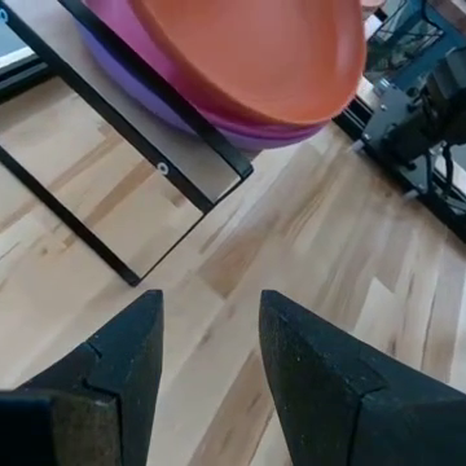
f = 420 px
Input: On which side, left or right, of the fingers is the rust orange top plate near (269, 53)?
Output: right
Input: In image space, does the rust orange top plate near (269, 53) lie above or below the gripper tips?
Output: above
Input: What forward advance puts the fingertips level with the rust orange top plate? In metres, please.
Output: 0.197 metres
